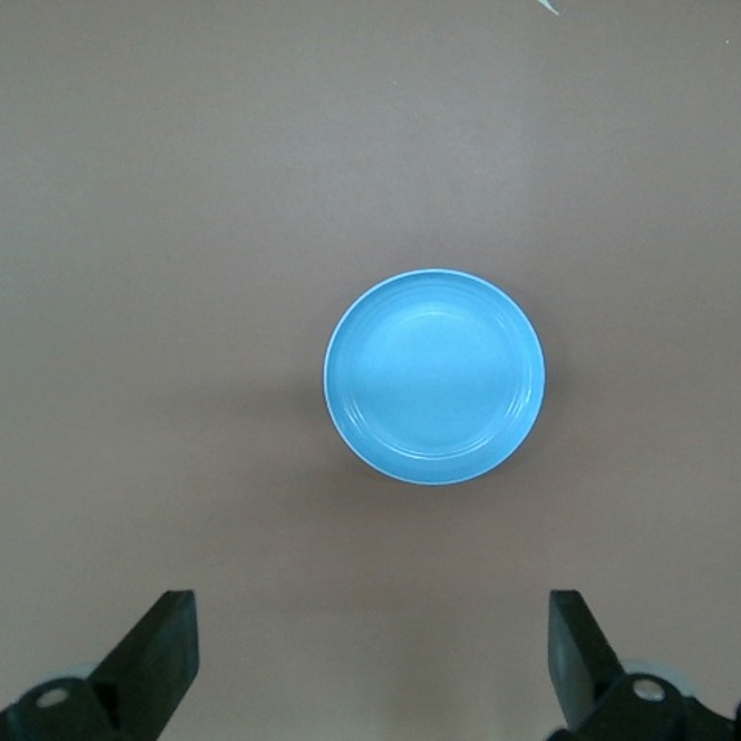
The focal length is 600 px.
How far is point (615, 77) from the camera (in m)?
0.510
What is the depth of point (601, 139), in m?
0.519
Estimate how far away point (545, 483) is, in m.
0.580
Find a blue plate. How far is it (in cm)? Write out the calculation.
Location: (433, 358)
Edge pixels: (324, 376), (544, 376)
Size in the image = 544 - 324 = 220 px
Actual size ~ 19.6 cm
Distance from the camera = focal length * actual size / size in the image = 600 * 19.6 / 220 = 53.5 cm
